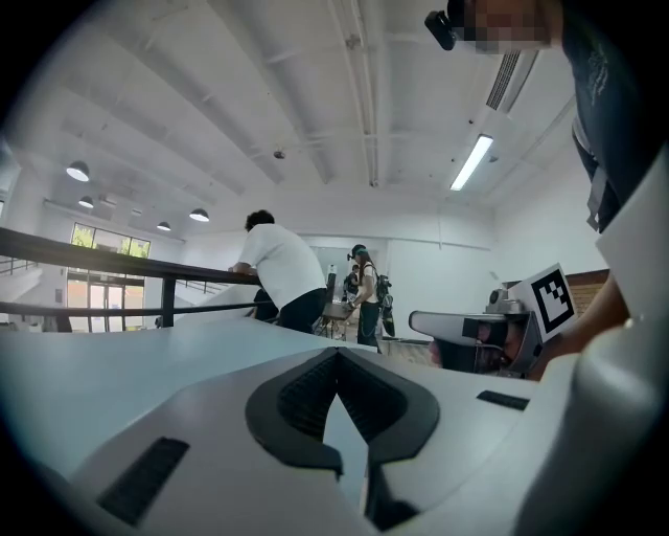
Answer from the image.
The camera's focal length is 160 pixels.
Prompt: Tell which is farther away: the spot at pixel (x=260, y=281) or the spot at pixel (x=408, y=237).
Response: the spot at pixel (x=408, y=237)

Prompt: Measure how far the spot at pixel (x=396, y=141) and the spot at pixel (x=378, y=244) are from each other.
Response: about 1.96m

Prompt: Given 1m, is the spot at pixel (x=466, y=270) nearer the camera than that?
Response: no

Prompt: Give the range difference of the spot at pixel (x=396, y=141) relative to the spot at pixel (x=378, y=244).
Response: about -1.20m

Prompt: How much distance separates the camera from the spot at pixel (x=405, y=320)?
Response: about 2.95m

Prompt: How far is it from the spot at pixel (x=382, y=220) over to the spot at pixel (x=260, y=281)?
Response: about 2.85m

